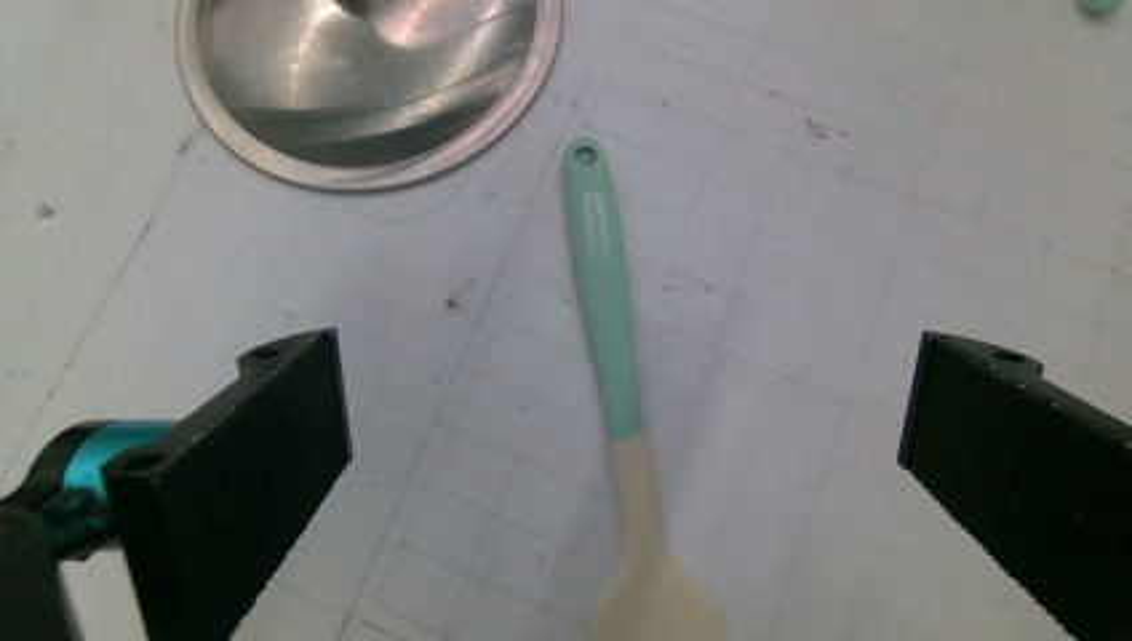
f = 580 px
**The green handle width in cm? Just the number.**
1.7

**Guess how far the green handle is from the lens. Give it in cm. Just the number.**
20.5

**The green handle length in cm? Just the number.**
10.6

